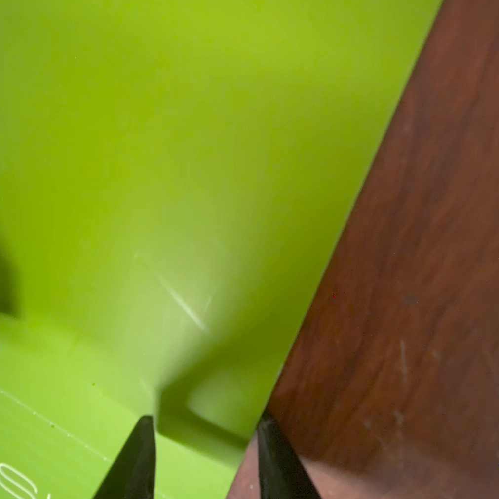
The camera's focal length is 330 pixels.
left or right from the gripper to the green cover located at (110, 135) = Left
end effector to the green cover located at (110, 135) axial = 26 millimetres
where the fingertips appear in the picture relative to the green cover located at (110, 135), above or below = Below
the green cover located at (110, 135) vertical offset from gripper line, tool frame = 74 millimetres up
